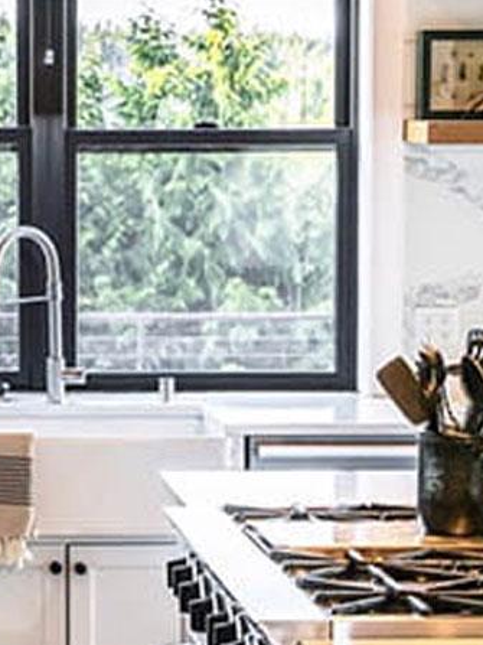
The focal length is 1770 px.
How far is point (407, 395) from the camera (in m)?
2.971
